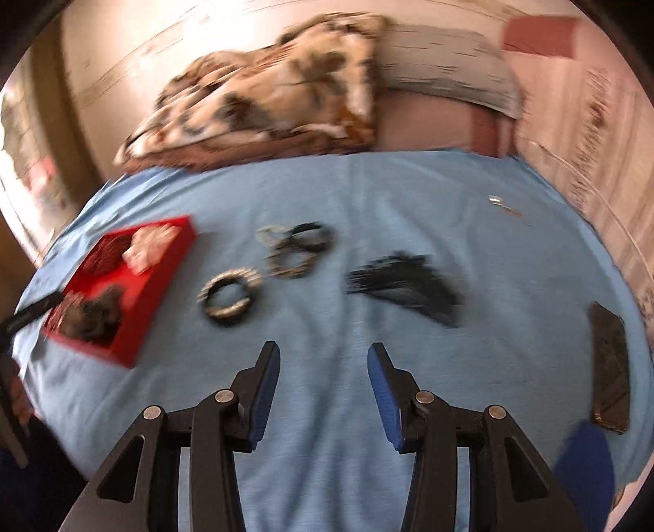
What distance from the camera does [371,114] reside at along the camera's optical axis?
0.445m

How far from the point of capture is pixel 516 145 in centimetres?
42.4

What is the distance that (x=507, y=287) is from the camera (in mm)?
219

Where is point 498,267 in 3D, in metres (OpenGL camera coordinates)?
(0.205, 0.018, -0.240)

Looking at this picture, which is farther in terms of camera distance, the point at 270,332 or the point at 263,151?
the point at 263,151

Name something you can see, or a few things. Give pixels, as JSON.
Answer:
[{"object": "dark phone", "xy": [609, 368]}]

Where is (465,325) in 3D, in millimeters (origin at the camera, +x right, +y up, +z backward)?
(130, -39, -200)

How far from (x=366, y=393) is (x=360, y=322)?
0.067 meters

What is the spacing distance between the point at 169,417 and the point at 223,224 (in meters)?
0.341

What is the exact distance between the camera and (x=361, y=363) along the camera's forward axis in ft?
0.632

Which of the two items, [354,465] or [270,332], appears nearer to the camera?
[354,465]

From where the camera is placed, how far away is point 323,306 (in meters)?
0.237

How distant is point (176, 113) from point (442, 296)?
0.752 m

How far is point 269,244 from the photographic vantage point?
0.311 m

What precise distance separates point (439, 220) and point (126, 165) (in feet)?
3.298

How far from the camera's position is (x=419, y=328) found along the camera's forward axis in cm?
20.7

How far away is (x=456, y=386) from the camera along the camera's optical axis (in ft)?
0.538

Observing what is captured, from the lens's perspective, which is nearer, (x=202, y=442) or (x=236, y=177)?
(x=202, y=442)
